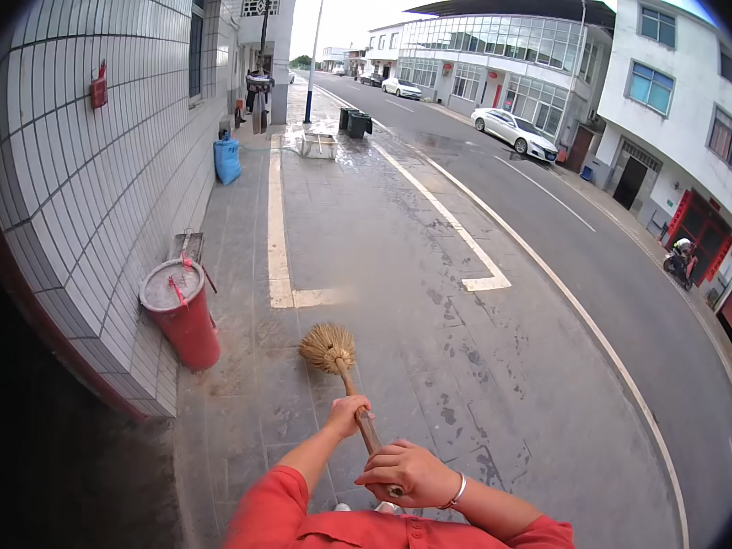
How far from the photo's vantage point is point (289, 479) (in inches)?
13.41

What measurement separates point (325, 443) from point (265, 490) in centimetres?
18.2

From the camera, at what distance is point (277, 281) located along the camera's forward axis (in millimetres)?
2102

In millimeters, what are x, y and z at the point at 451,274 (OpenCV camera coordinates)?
(805, -4, 2572)

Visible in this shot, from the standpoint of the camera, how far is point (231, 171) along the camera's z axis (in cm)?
319.4

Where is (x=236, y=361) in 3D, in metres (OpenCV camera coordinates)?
(-0.782, 0.523, 1.525)

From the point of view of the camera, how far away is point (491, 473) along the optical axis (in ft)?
4.055

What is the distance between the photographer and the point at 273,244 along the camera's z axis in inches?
95.96

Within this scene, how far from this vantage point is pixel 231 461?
1.104 metres

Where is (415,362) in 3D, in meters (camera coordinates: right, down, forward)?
(0.327, 0.578, 1.786)

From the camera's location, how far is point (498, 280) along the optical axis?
2696 millimetres

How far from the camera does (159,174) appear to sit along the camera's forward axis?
4.375ft

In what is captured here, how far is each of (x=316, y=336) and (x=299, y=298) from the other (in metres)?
0.563

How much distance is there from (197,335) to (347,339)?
0.811 metres

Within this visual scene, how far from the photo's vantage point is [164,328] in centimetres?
110.1

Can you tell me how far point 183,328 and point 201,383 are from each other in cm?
46.8
